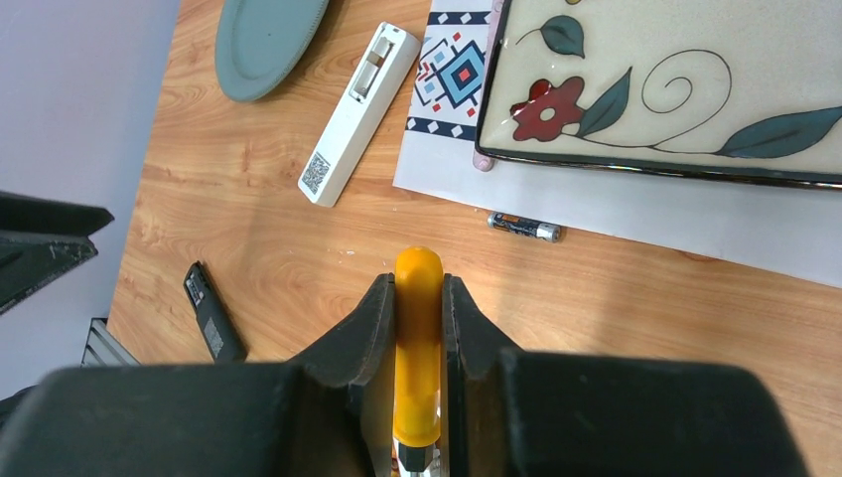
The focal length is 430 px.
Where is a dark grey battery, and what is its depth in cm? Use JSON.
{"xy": [524, 227], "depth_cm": 23.9}
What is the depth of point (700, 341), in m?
0.186
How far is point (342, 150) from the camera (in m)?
0.331
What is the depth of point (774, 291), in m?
0.173
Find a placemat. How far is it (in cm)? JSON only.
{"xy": [695, 224], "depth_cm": 19.0}
